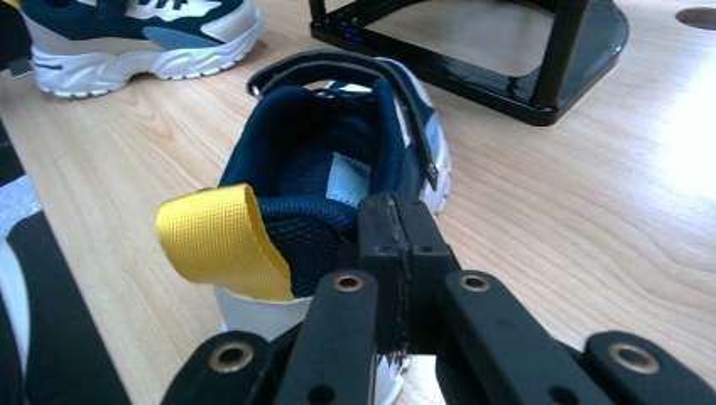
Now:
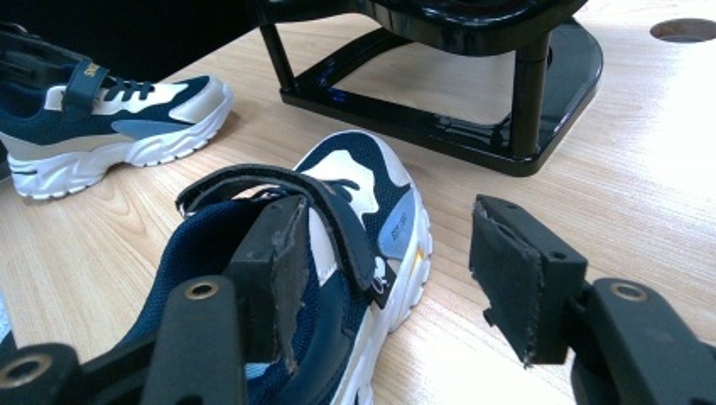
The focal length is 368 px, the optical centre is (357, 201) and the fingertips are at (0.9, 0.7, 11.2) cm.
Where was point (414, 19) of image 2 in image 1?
out of view
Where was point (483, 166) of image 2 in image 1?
[504, 113]
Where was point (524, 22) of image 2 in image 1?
out of view
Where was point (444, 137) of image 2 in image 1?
[470, 82]
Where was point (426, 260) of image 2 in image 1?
[447, 181]
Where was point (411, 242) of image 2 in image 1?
[440, 156]
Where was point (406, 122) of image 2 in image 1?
[433, 65]
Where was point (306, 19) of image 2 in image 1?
out of view
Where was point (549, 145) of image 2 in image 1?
[568, 102]
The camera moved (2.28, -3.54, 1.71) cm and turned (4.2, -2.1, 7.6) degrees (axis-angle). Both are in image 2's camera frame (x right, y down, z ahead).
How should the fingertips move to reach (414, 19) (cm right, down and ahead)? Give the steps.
In image 1: out of view, so can't triangulate
Depth by eye ≈ 20.3 cm
Right of the camera = (x − centre x) × depth ÷ focal length = (414 − 357) × 20.3 ÷ 368 = 3.1 cm
Down from the camera = (y − centre y) × depth ÷ focal length = (19 − 201) × 20.3 ÷ 368 = -10.0 cm
Offset = (right, down, depth) − fingertips = (3.1, -10.0, 20.3) − (0.9, 0.7, 11.2) = (2.2, -10.7, 9.1) cm
Is that point where the fingertips would close? no
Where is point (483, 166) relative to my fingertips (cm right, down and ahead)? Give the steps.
In image 1: (504, 113)
Lens distortion: small
Corrected for the turn = (504, 113) rotated by (-4.2, 2.1, -7.6) degrees = (506, 121)
Disparity in y = 121 − 166 = -45 px
Pixels from centre = 121 − 201 = -80 px
Depth = (focal length × move down − pixels from centre × move ahead) ÷ disparity = (368 × (-3.54) − (-80) × 1.71) ÷ (-45) = (-1302.72 − (-136.8)) ÷ (-45) = -1165.92 ÷ (-45) = 25.9 cm
Right of the camera = (x − centre x) × depth ÷ focal length = (483 − 357) × 25.9 ÷ 368 = 8.9 cm
Down from the camera = (y − centre y) × depth ÷ focal length = (166 − 201) × 25.9 ÷ 368 = -2.5 cm
Offset = (right, down, depth) − fingertips = (8.9, -2.5, 25.9) − (0.9, 0.7, 11.2) = (8.0, -3.2, 14.7) cm
Is that point where the fingertips would close? no
